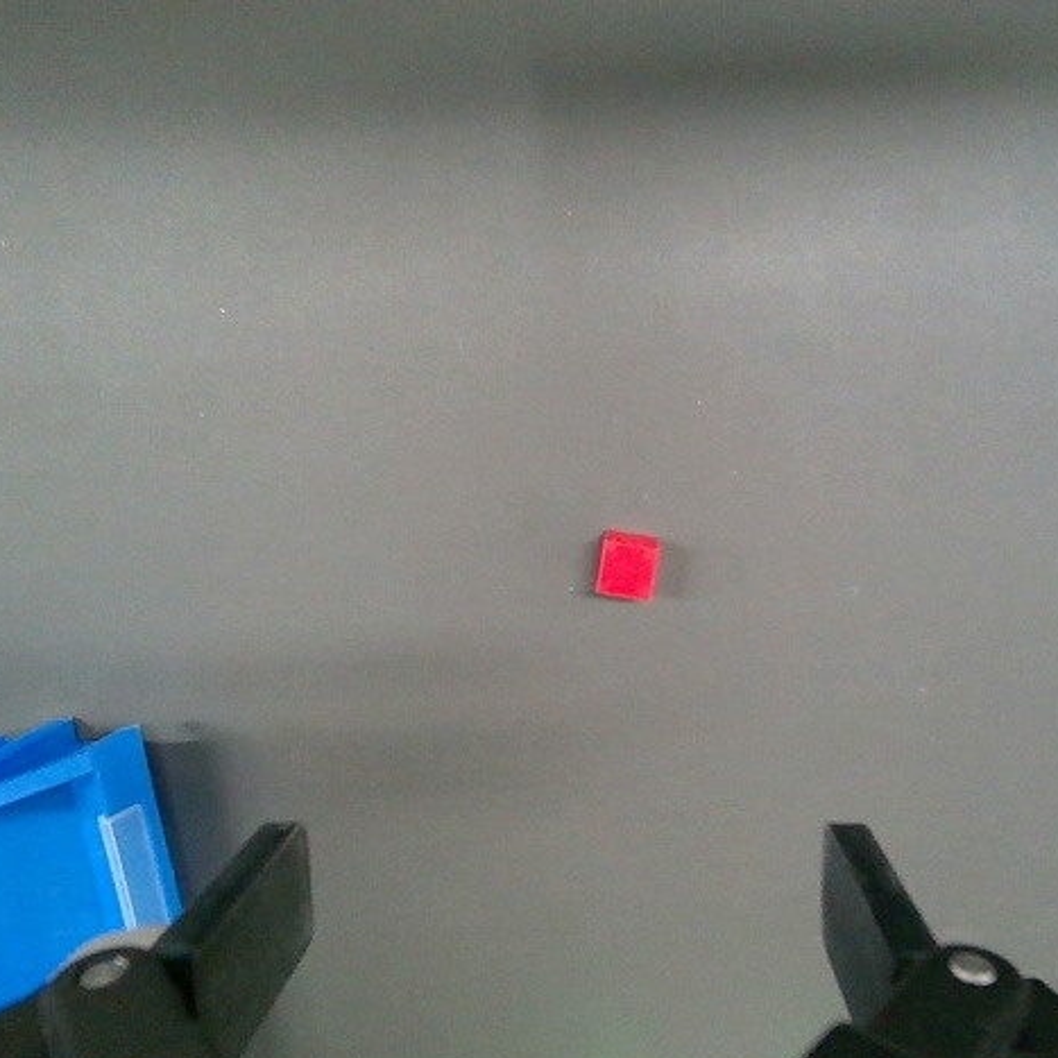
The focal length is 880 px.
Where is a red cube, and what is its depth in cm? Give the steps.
Location: (628, 553)
Endpoints: (623, 599), (633, 534)
Apparent size = sqrt((633 - 623)**2 + (599 - 534)**2) = 66 px
Physical size ~ 4.3 cm
Distance = focal length * physical size / apparent size = 880 * 4.3 / 66 = 57.3 cm
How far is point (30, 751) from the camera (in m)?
0.588
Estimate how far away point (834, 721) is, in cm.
61.7
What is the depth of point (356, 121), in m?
0.547
